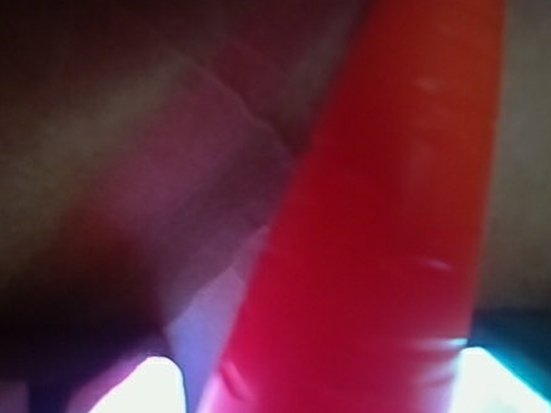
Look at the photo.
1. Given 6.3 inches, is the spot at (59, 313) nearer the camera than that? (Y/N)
Y
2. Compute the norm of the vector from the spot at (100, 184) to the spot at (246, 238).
0.9 inches
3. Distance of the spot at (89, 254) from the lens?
2.5 inches
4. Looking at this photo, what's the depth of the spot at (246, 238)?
2.6 inches
